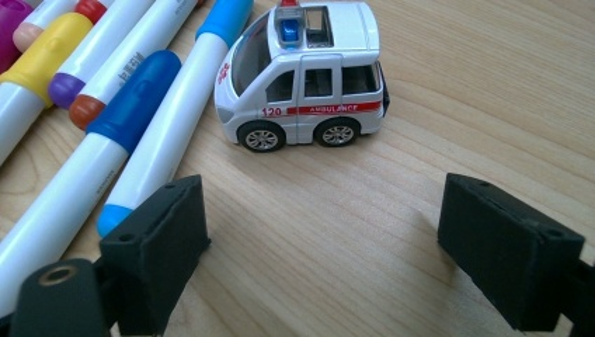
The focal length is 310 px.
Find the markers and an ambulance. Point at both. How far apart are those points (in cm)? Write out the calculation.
Markers: at (105, 106), depth: about 11.5 cm
Ambulance: at (305, 77), depth: about 9.5 cm
Difference in the image plane: about 7.5 cm
Depth difference = 11.5 - 9.5 = 2.0 cm
Distance = sqrt(difference in the image plane^2 + depth difference^2) = sqrt(7.5^2 + 2.0^2) = 7.8 cm
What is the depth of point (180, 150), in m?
0.113
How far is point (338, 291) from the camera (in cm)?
9.5
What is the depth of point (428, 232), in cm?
10.4
